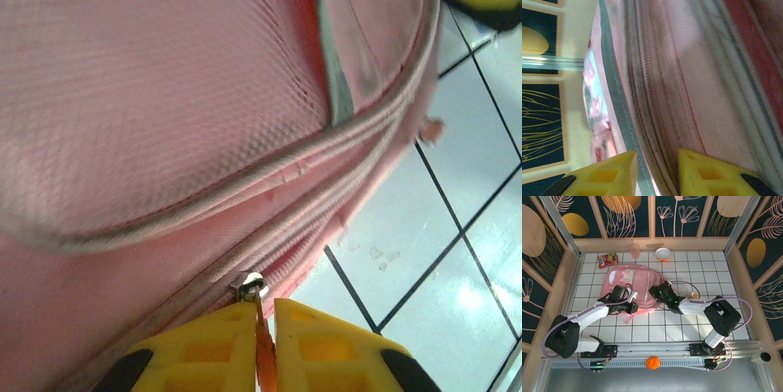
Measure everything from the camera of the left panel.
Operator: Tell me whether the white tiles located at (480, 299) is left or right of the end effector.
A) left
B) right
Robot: B
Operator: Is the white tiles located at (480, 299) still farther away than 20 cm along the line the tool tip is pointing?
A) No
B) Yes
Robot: A
